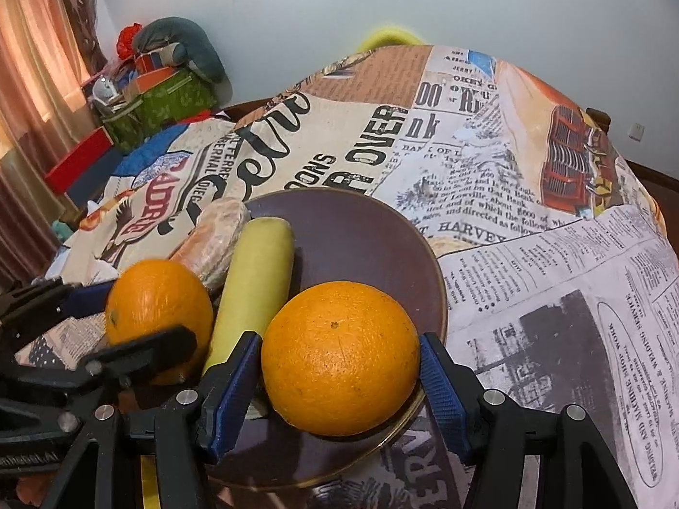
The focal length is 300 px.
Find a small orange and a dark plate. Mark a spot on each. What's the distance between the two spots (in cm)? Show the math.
Small orange: pixel (341, 347), depth ≈ 9.6 cm
Dark plate: pixel (349, 236), depth ≈ 18.4 cm
Gap in the image plane ≈ 4.5 cm
Depth gap = 18.4 - 9.6 = 8.8 cm
Straight-line distance = √(gap in the image plane² + depth gap²) = √(4.5² + 8.8²) = 9.9 cm
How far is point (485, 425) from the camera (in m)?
0.065
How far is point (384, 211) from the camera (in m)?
0.183
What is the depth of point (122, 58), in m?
1.119
